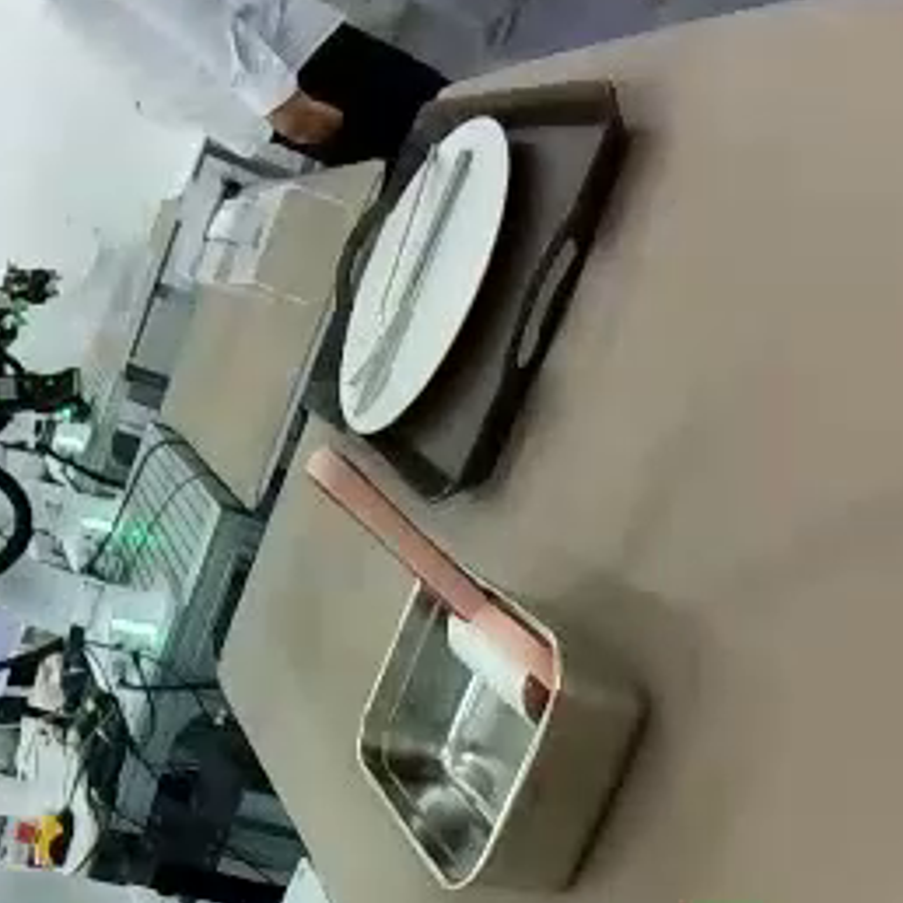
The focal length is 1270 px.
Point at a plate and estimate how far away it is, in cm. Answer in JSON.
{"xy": [400, 313], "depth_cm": 96.8}
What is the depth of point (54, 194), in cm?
392.7
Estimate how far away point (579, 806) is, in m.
0.548
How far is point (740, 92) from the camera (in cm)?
62.4
